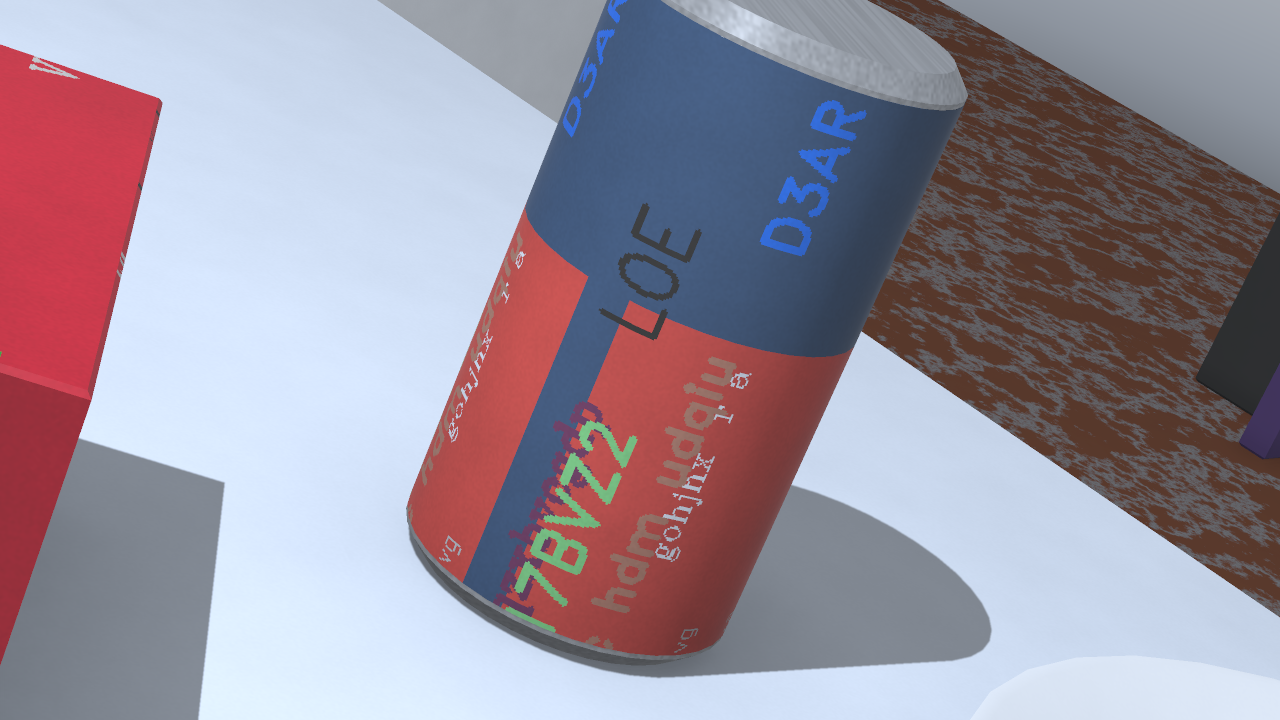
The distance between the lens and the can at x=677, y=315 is 0.435m.
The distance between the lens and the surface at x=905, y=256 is 3.592m.
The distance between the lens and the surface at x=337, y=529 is 0.472m.
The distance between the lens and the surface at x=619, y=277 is 0.436m.
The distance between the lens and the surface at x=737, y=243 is 0.430m.
